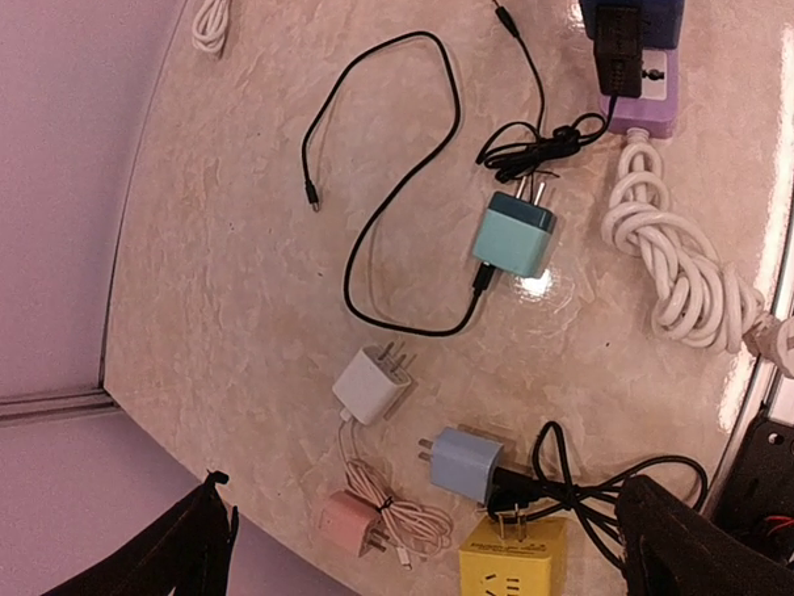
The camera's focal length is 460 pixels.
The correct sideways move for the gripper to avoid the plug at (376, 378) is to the right.
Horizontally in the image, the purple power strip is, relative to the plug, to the right.
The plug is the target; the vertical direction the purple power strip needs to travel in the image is down.
